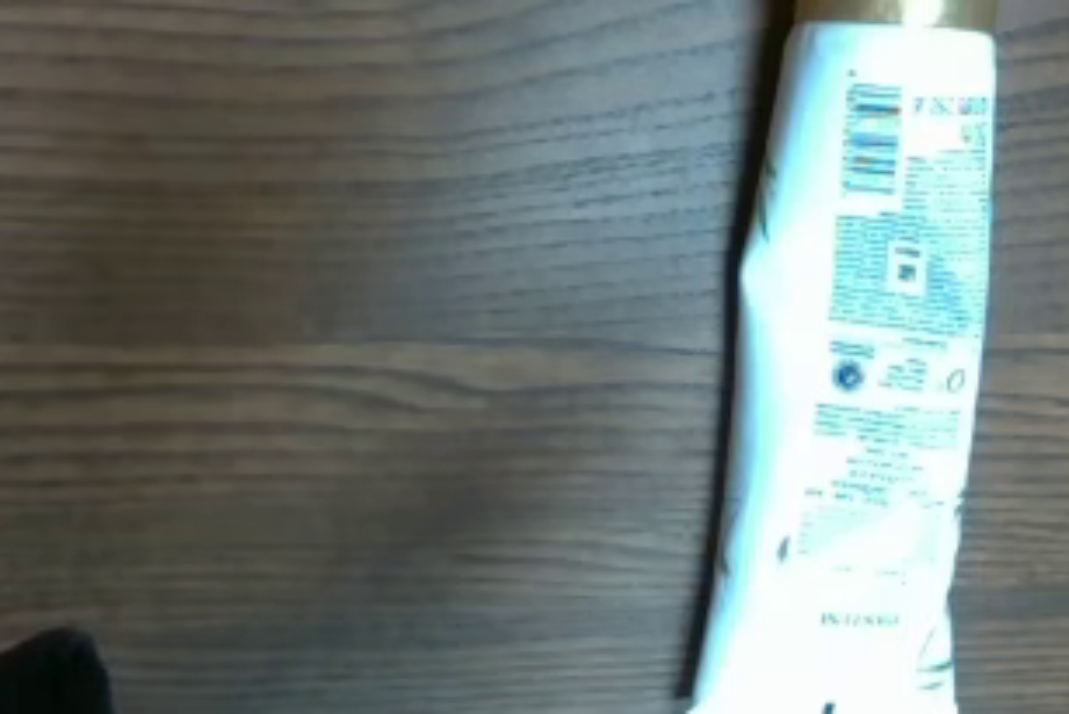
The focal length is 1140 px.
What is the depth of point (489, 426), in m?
0.29
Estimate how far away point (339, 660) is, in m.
0.29
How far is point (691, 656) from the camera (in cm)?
30.2
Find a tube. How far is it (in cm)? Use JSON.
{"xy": [823, 670], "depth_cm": 28.6}
